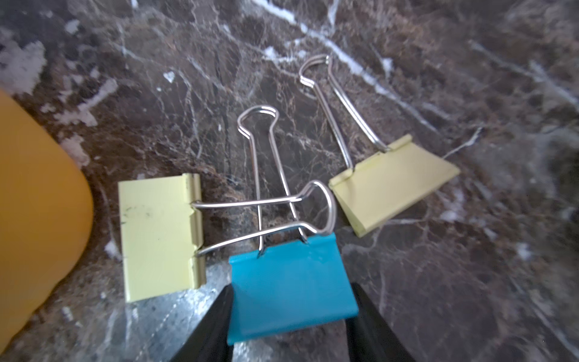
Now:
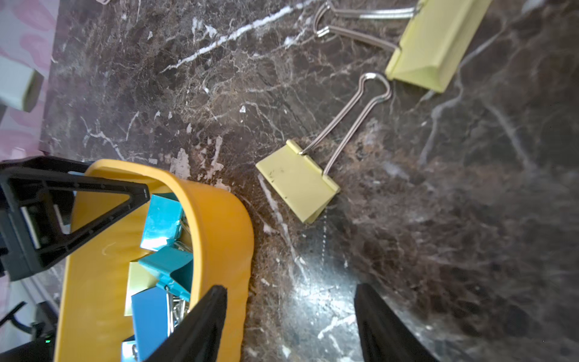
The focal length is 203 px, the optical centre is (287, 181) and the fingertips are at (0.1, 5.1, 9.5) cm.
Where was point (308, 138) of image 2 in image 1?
[226, 180]
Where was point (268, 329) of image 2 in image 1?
out of view
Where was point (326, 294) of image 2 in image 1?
out of view
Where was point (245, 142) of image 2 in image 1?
[147, 121]
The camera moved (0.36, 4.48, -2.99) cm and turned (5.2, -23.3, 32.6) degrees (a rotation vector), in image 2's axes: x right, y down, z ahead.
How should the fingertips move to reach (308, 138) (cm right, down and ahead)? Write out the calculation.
Match in image 1: (226, 180)
Lens distortion: small
Without the rotation = (226, 180) rotated by (-5.2, 23.3, -32.6) degrees = (320, 207)
Shift in y = 207 - 138 = 69 px
Pixels from centre = 207 - 181 = 26 px
Depth = (focal length * move down - pixels from centre * move ahead) / shift = (203 * 4.48 - 26 * (-2.99)) / 69 = (909.44 - (-77.74)) / 69 = 987.18 / 69 = 14.3 cm
Right of the camera ~ 1.5 cm
Down from the camera ~ -2.8 cm
Offset = (right, down, depth) - fingertips = (1.5, -2.8, 14.3) - (0.1, 5.1, 9.5) = (1.4, -7.9, 4.8) cm
Between the fingers? no
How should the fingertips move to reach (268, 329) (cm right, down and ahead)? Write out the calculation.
Match in image 1: out of view, so can't triangulate
Estimated depth ~ 15.8 cm
Right of the camera ~ -1.4 cm
Down from the camera ~ 10.8 cm
Offset = (right, down, depth) - fingertips = (-1.4, 10.8, 15.8) - (0.1, 5.1, 9.5) = (-1.5, 5.7, 6.3) cm
Between the fingers? no
